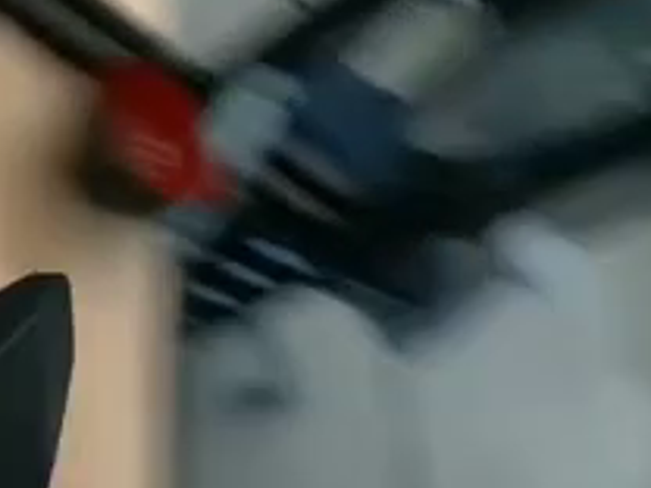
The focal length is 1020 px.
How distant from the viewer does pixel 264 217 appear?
862 millimetres

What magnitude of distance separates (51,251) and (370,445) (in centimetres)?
196.6

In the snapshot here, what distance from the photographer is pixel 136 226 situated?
69.2 centimetres

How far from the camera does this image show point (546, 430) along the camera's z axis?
3431 millimetres

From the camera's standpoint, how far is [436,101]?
6.674 ft

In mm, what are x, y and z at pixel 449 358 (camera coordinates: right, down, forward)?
(363, 332, 3075)

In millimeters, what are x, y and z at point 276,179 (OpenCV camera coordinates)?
(-42, -55, 857)

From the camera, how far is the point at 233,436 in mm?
2072

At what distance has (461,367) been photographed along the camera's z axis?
10.290ft

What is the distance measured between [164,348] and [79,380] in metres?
0.08

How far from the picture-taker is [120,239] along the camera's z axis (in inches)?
26.54

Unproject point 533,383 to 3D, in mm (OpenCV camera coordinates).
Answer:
(704, 465, 3539)

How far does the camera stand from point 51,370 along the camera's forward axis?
0.334 ft

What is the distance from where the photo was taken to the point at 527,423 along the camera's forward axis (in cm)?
333.9

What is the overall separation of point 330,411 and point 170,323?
1776 millimetres

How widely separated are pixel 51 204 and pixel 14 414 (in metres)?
0.56

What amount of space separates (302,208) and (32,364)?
77.8 cm
